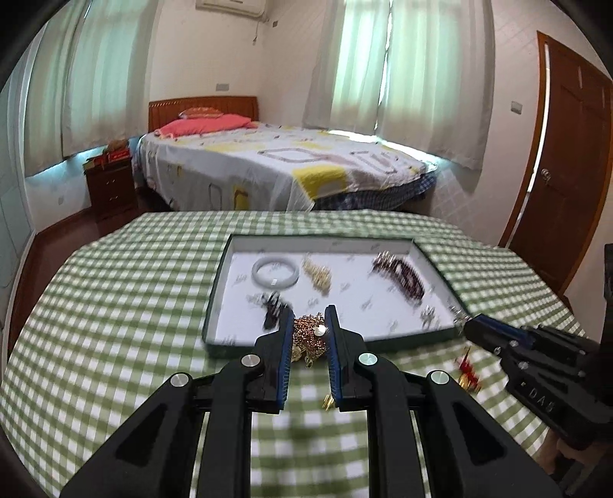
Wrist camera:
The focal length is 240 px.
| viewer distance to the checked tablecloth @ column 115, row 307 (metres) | 0.24 |
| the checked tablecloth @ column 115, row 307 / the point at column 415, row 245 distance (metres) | 0.51 |
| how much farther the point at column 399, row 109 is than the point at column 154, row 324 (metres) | 1.21 |
